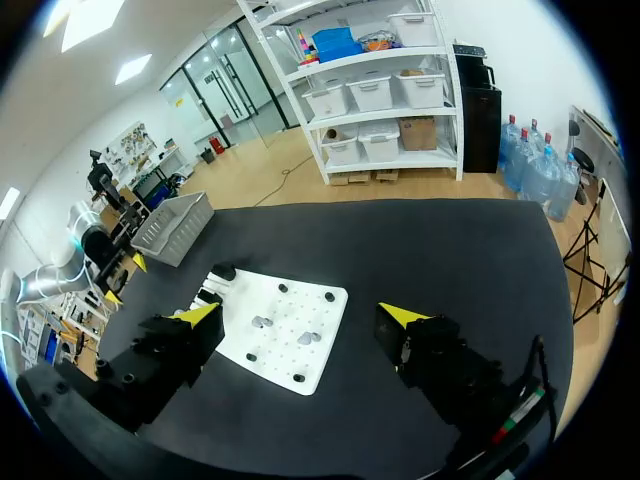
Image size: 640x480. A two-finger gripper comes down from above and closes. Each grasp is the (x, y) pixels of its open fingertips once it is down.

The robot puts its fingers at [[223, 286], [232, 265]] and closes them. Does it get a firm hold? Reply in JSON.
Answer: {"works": true}

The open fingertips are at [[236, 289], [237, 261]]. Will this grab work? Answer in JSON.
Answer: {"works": true}

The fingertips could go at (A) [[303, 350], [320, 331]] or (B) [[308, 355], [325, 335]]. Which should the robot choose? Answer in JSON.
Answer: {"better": "A", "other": "slips"}

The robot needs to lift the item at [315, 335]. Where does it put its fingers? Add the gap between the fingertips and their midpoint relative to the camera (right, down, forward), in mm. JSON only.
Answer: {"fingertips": [[303, 331], [319, 348]], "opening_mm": 34, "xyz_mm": [5, 139, 252]}

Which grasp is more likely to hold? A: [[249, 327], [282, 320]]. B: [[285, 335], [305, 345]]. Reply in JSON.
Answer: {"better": "A", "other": "misses"}

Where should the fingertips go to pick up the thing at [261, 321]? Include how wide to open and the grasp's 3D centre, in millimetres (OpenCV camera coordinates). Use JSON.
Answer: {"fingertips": [[258, 342], [273, 309]], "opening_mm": 57, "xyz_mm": [-60, 135, 286]}

